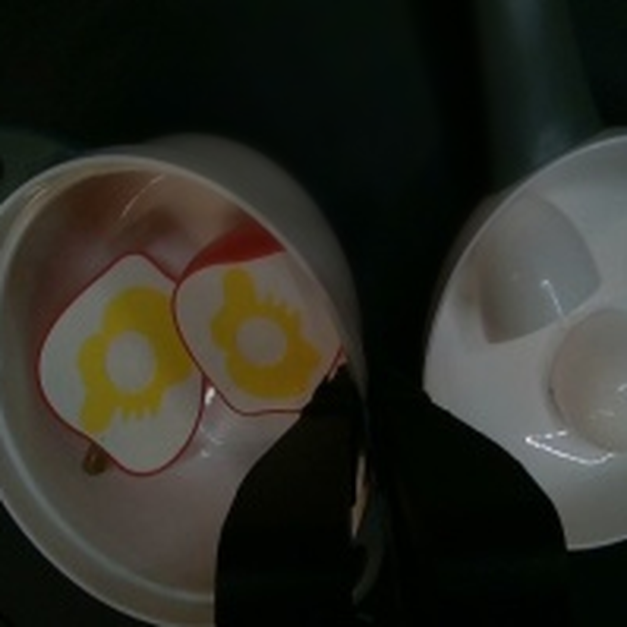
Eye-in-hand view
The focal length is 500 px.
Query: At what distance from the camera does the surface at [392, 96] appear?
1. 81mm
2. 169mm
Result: 2
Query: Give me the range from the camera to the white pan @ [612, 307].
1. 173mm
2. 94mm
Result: 1
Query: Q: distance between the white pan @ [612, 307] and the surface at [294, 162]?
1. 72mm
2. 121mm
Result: 2
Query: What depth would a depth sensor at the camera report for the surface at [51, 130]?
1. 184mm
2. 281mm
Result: 1
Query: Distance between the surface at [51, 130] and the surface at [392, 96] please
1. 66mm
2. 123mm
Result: 2
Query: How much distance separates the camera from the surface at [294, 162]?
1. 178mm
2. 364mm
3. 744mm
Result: 1
